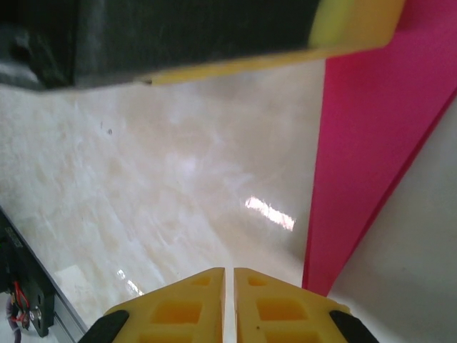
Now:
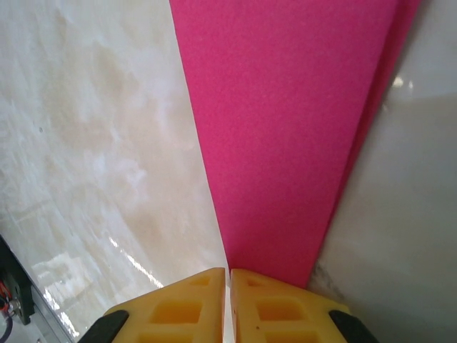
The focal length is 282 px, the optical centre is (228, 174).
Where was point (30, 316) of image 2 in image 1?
[49, 328]
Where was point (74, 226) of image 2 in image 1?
[135, 231]
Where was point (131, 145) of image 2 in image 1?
[235, 148]
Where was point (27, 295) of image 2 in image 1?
[49, 305]
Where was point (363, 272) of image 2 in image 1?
out of view
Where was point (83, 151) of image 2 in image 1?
[165, 153]
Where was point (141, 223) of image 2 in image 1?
[234, 228]
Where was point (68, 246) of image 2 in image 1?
[121, 253]
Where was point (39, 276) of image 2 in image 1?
[70, 284]
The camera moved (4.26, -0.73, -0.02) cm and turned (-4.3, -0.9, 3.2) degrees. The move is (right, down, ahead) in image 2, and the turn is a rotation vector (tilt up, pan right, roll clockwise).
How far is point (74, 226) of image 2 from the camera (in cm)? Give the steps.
Same point in image 1: (135, 231)
Lens distortion: small
Corrected for the turn = (135, 231) rotated by (4.3, 0.9, -3.2) degrees = (144, 214)
Shift in x = 144 − 74 = 70 px
Pixels from centre = 144 − 228 = -84 px
Depth = (focal length × move right − pixels from centre × move ahead) ÷ shift = (282 × 4.26 − (-84) × (-0.02)) ÷ 70 = (1201.32 − 1.68) ÷ 70 = 1199.64 ÷ 70 = 17.1 cm
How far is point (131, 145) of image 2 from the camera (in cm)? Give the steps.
Same point in image 1: (235, 148)
Lens distortion: small
Corrected for the turn = (235, 148) rotated by (4.3, 0.9, -3.2) degrees = (237, 126)
Shift in x = 237 − 131 = 106 px
Pixels from centre = 237 − 228 = 9 px
Depth = (focal length × move right − pixels from centre × move ahead) ÷ shift = (282 × 4.26 − 9 × (-0.02)) ÷ 106 = (1201.32 − (-0.18)) ÷ 106 = 1201.5 ÷ 106 = 11.3 cm
